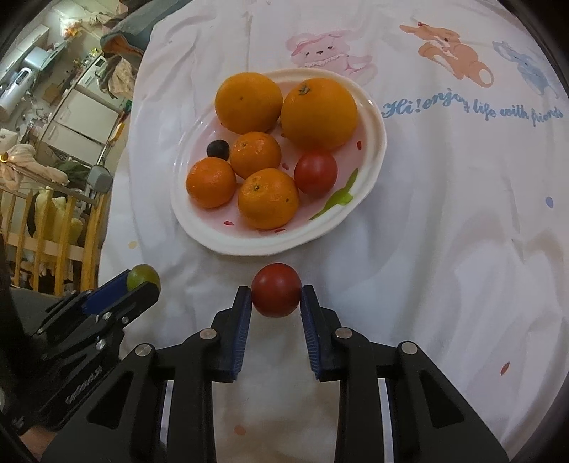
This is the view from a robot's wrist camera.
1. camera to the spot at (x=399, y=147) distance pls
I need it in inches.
~5.4 in
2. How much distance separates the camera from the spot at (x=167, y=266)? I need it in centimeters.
~19.2 cm
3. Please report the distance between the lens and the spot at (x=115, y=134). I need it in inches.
~64.4 in
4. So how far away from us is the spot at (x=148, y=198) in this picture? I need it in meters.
~0.217 m
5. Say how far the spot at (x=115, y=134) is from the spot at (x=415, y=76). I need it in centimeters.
~251.1 cm
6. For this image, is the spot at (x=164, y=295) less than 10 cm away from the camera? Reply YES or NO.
NO
